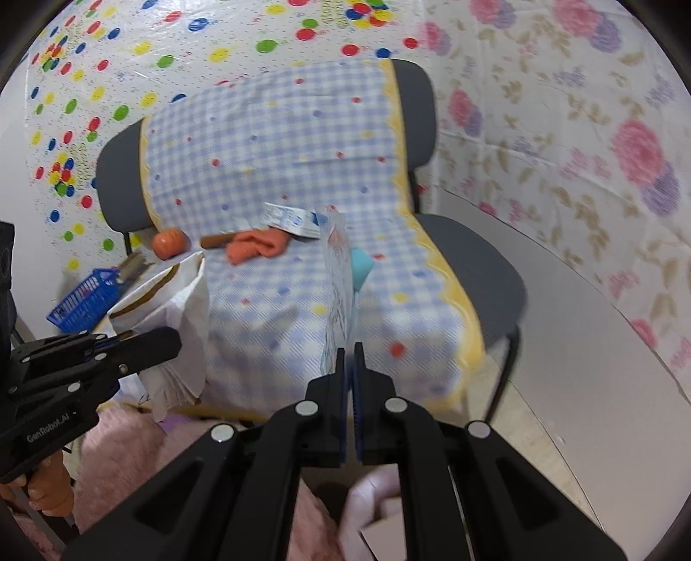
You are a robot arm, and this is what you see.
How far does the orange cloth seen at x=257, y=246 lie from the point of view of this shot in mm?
388 mm
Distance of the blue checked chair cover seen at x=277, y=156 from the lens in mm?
460 mm
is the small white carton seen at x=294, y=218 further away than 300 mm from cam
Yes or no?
Yes
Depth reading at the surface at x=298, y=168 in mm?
478 mm
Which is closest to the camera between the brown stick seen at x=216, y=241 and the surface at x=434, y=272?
The surface at x=434, y=272
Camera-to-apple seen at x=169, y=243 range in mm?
475 mm
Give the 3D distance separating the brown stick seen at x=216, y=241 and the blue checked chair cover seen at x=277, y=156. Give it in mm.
201 mm
